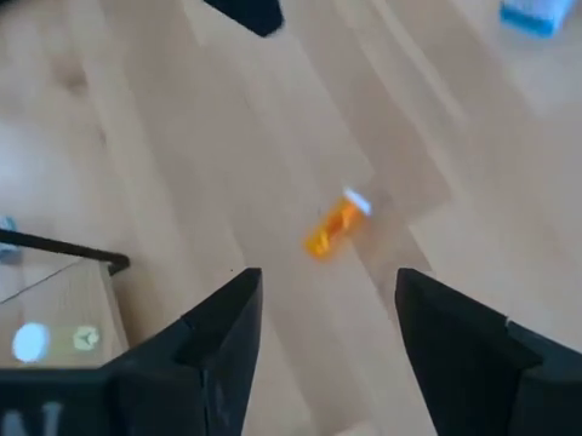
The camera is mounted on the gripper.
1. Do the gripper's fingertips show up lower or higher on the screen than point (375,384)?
higher
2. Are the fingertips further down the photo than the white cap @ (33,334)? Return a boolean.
false
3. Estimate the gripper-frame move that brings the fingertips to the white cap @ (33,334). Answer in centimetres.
left 19.4 centimetres, down 12.3 centimetres, forward 13.5 centimetres
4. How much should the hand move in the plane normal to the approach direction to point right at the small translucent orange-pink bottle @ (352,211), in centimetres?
right 4.4 centimetres, down 6.2 centimetres
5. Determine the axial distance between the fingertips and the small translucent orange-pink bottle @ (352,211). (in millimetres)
227 millimetres
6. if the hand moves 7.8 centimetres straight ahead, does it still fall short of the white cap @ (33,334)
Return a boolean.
true
